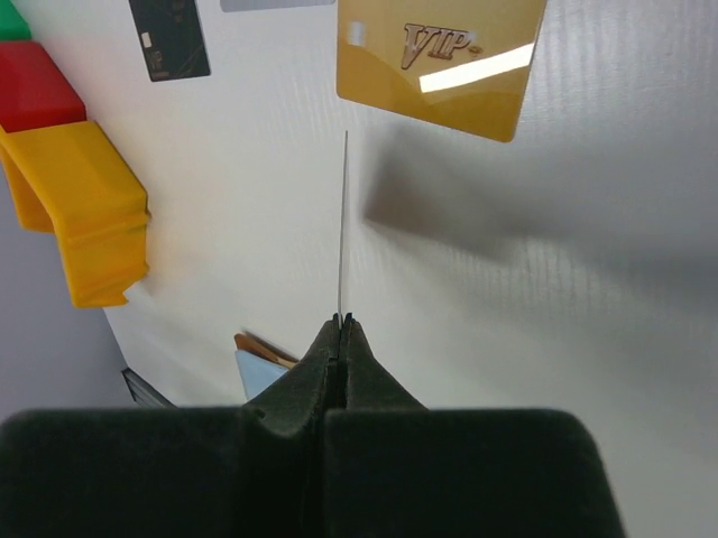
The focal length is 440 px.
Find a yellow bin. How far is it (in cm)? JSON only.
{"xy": [73, 187], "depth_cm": 36.7}
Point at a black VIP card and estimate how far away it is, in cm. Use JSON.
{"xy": [168, 22], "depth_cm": 26.7}
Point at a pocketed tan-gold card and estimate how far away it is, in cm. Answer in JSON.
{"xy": [444, 62], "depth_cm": 15.5}
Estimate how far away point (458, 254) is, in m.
0.183
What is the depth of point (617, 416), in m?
0.161
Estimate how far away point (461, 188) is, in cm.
17.0
